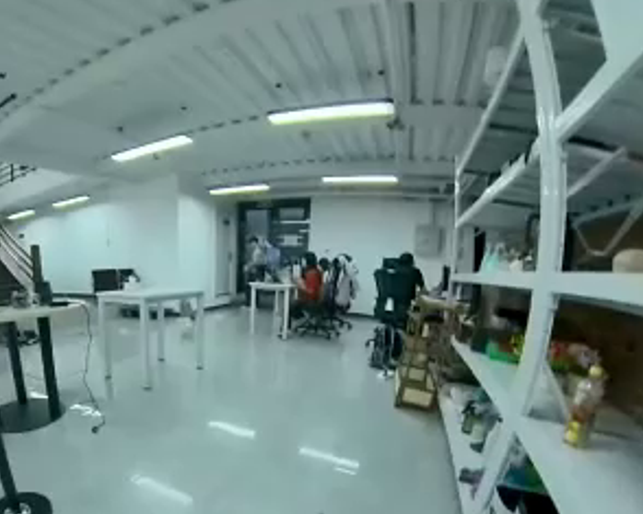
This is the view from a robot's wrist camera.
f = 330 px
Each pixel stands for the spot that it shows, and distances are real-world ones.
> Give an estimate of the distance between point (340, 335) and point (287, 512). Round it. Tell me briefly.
Around 3.8 m, point to point.
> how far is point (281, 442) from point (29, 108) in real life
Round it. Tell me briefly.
Looks like 3.9 m.
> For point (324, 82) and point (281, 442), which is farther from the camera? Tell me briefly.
That's point (324, 82).
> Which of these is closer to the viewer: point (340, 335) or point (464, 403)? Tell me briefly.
Pretty sure it's point (464, 403).
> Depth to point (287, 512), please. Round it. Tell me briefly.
Close to 1.0 m.
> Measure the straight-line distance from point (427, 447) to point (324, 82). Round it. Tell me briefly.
The distance is about 3.2 m.
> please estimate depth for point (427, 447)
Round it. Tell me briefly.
Point (427, 447) sits about 1.8 m away.
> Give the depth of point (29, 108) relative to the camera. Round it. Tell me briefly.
Depth: 2.6 m.
